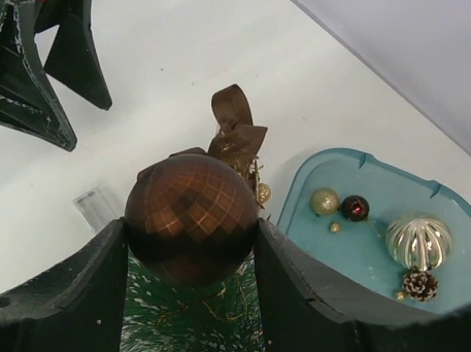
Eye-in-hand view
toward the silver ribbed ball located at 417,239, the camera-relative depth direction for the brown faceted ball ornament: farther
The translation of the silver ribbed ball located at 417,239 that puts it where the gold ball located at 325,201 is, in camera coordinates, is 99 millimeters to the left, 44 millimeters up and 48 millimeters forward.
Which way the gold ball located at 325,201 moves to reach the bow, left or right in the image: left.
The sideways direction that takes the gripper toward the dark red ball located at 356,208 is right.
